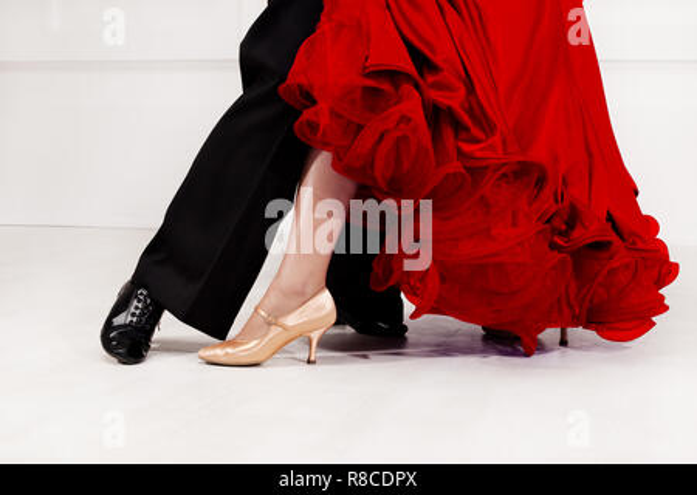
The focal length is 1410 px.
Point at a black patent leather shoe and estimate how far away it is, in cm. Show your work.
Pixel: (130, 325)
Endpoints: (121, 362), (141, 288)
Size in pixels = √((141 − 121)² + (362 − 288)²) = 77 px
True size ≈ 13.1 cm
Depth = focal length × true size / size in pixels = 1410 × 13.1 / 77 = 239.9 cm
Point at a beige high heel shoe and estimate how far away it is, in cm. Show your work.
Pixel: (278, 334)
Endpoints: (205, 361), (335, 310)
Size in pixels = √((335 − 205)² + (361 − 310)²) = 140 px
True size ≈ 23.4 cm
Depth = focal length × true size / size in pixels = 1410 × 23.4 / 140 = 235.7 cm
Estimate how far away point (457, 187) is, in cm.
229.0
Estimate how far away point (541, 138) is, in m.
2.378
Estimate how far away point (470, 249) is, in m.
2.292
